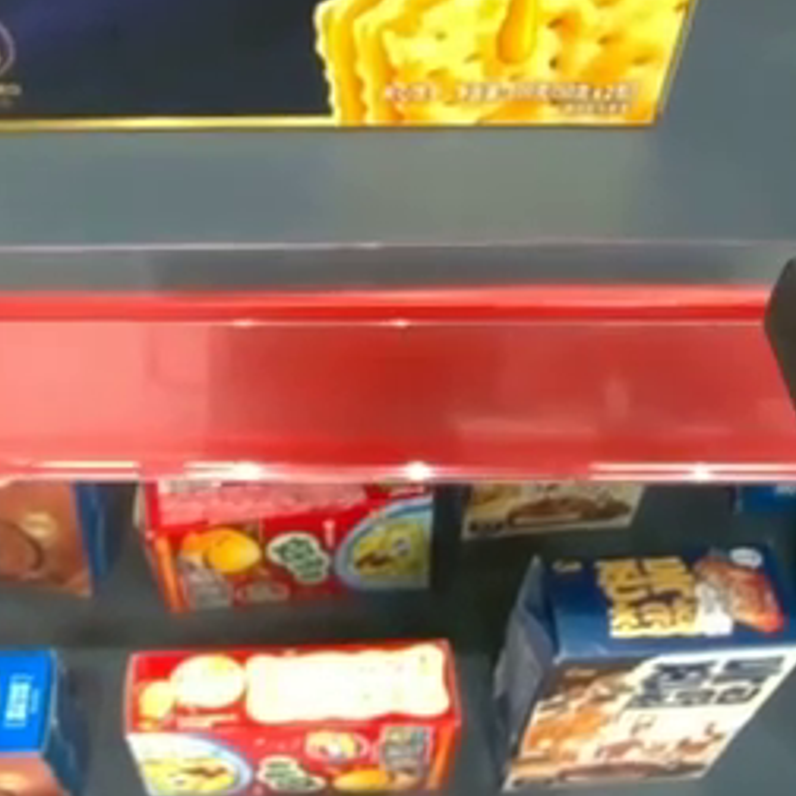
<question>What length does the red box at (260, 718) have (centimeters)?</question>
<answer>14.7cm</answer>
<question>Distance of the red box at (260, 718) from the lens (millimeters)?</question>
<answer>456mm</answer>
